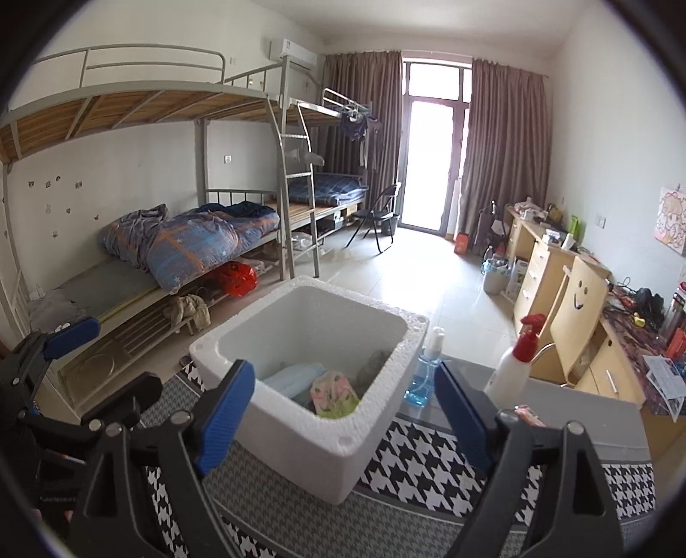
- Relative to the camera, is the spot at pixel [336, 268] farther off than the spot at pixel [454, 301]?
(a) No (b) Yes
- b
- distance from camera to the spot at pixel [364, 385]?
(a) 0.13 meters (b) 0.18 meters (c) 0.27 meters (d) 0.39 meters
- c
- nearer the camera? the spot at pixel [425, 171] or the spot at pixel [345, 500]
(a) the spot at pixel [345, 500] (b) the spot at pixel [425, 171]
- a
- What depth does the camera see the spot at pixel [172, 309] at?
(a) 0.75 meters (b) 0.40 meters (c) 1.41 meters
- c
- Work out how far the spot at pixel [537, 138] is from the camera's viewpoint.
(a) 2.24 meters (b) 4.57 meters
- a
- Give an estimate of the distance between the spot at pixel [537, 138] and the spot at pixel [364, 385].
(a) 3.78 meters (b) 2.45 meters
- a
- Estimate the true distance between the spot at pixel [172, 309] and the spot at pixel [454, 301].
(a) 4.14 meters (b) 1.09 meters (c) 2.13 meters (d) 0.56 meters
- c
